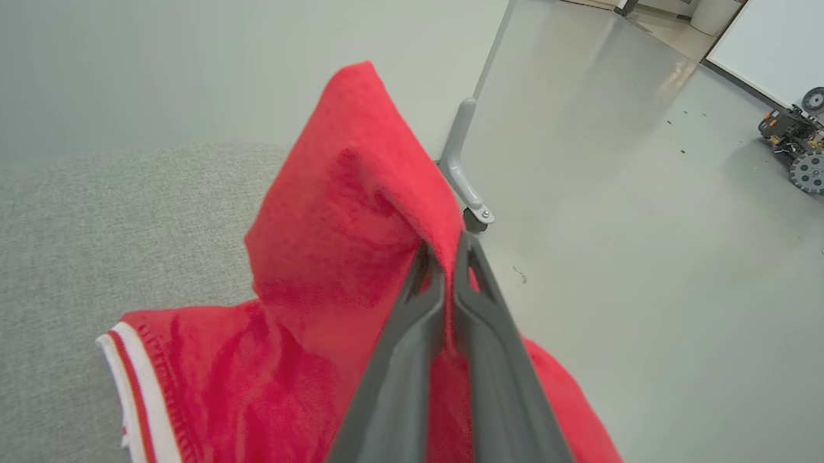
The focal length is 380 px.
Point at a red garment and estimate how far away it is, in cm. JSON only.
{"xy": [237, 375], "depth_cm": 17.2}
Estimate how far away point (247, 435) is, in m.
0.15
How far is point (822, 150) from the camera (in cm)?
171.3
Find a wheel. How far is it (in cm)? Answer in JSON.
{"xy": [817, 172], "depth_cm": 170.8}
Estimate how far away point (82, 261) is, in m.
0.21
